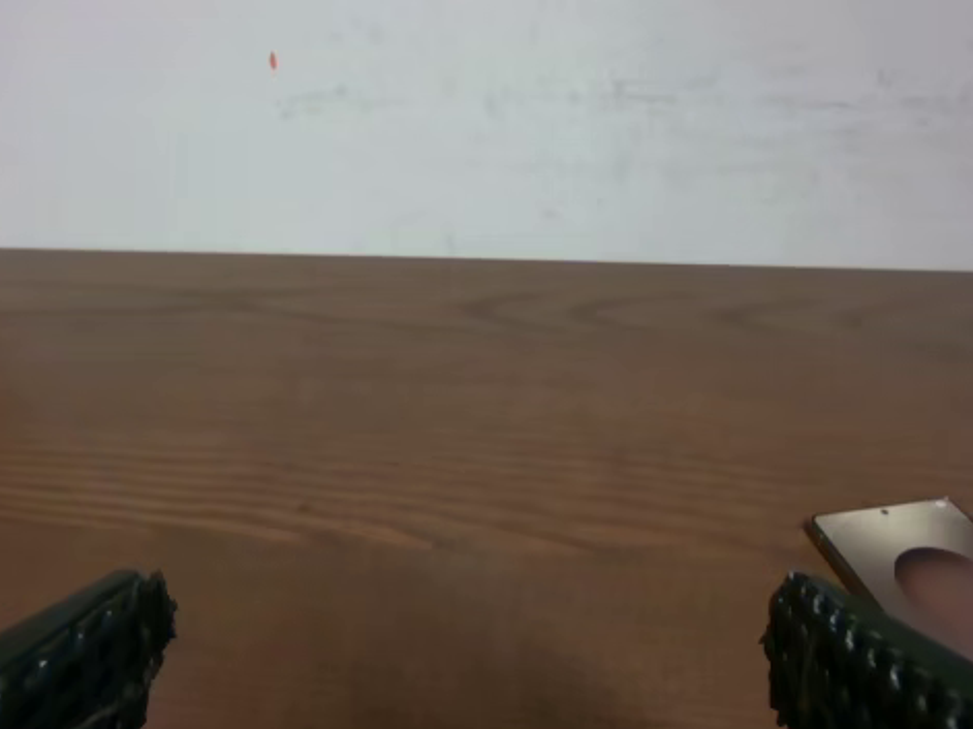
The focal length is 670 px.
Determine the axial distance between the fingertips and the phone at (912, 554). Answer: around 164 mm
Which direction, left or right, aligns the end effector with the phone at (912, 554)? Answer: right
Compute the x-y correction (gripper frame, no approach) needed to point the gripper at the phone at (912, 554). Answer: 201 mm to the right and 135 mm down
